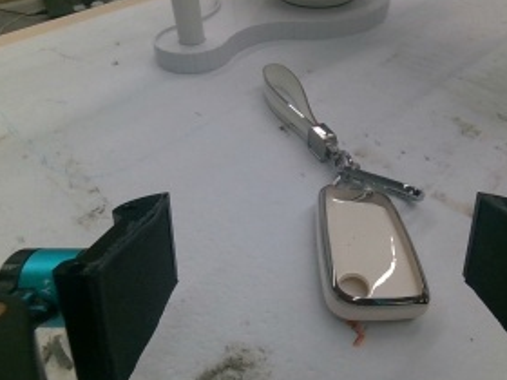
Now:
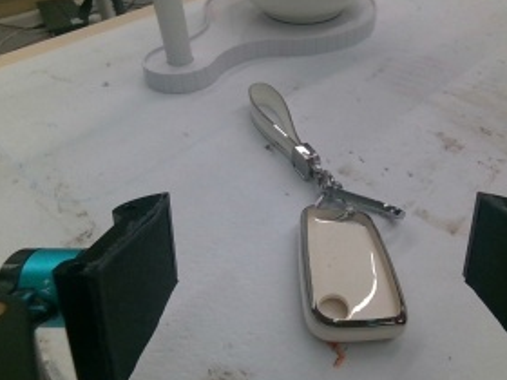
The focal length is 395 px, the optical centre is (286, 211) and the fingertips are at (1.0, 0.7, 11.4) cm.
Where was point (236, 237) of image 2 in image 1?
[251, 216]
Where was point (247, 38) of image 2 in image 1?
[260, 20]
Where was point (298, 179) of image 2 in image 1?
[314, 160]
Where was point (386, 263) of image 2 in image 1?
[406, 243]
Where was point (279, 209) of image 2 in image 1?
[295, 188]
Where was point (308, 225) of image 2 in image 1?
[326, 204]
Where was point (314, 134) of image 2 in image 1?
[329, 116]
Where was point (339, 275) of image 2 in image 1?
[358, 255]
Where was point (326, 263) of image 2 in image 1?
[345, 242]
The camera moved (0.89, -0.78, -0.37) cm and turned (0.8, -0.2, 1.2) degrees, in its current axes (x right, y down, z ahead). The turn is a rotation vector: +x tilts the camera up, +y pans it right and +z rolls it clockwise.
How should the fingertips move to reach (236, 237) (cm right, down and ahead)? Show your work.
In image 1: (251, 216)
Lens distortion: small
Without the rotation = (251, 216) rotated by (-0.8, 0.2, -1.2) degrees = (253, 222)
Shift in x = 253 - 236 = 17 px
Pixels from centre = 253 - 286 = -33 px
Depth = (focal length · move right - pixels from centre · move ahead) / shift = (395 · 0.89 - (-33) · (-0.37)) / 17 = (351.55 - 12.21) / 17 = 339.34 / 17 = 20.0 cm
Right of the camera = (x - centre x) · depth / focal length = (236 - 286) · 20.0 / 395 = -2.5 cm
Down from the camera = (y - centre y) · depth / focal length = (237 - 211) · 20.0 / 395 = 1.3 cm
Offset = (right, down, depth) - fingertips = (-2.5, 1.3, 20.0) - (1.0, 0.7, 11.4) = (-3.5, 0.6, 8.6) cm
Between the fingers? no
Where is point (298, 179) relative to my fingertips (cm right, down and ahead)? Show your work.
In image 1: (314, 160)
Lens distortion: small
Without the rotation = (314, 160) rotated by (-0.8, 0.2, -1.2) degrees = (314, 165)
Shift in x = 314 - 298 = 16 px
Pixels from centre = 314 - 286 = 28 px
Depth = (focal length · move right - pixels from centre · move ahead) / shift = (395 · 0.89 - 28 · (-0.37)) / 16 = (351.55 - (-10.36)) / 16 = 361.91 / 16 = 22.6 cm
Right of the camera = (x - centre x) · depth / focal length = (298 - 286) · 22.6 / 395 = 0.7 cm
Down from the camera = (y - centre y) · depth / focal length = (179 - 211) · 22.6 / 395 = -1.8 cm
Offset = (right, down, depth) - fingertips = (0.7, -1.8, 22.6) - (1.0, 0.7, 11.4) = (-0.3, -2.5, 11.2) cm
Between the fingers? no
